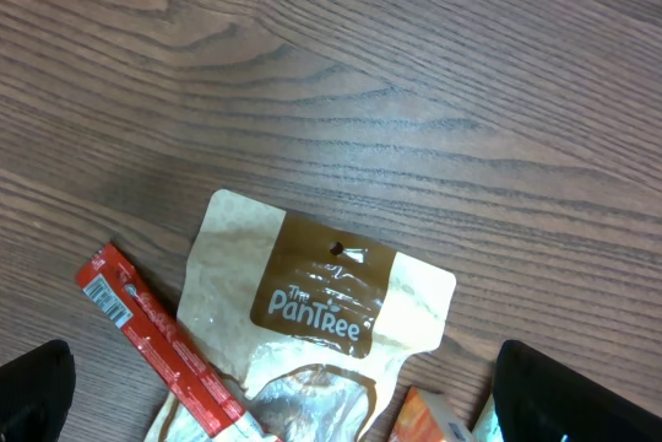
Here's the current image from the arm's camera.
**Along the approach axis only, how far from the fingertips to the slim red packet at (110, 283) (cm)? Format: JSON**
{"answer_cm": 12.2}

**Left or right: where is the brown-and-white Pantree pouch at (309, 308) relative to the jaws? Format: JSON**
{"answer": "right"}

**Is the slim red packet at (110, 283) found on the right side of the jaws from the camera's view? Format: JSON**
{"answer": false}

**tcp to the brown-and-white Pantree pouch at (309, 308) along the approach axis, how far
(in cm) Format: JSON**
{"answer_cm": 10.6}

